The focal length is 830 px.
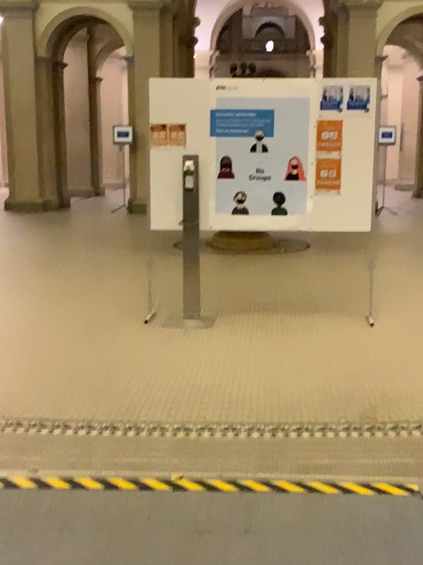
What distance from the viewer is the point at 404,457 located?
385 cm

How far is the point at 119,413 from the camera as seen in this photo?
450 cm

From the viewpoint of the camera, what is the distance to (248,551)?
2978 millimetres

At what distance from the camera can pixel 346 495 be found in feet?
11.3

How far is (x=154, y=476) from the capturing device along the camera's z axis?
366cm

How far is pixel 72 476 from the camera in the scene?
3655mm

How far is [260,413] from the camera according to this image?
14.7 feet

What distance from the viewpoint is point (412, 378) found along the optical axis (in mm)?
4958
